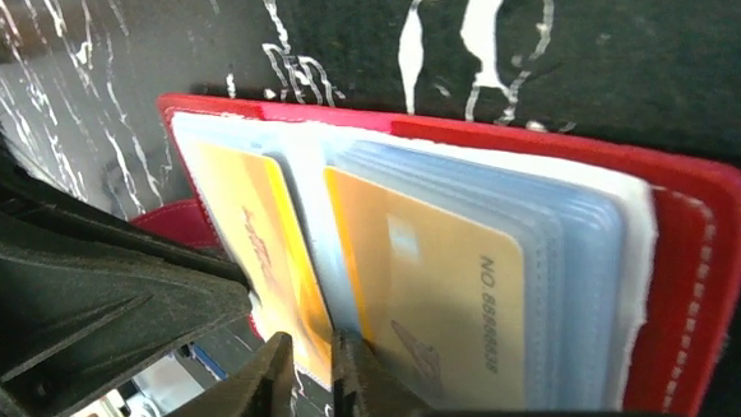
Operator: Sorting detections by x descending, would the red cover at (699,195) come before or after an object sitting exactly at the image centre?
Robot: Before.
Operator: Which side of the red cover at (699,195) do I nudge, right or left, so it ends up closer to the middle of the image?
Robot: Right.
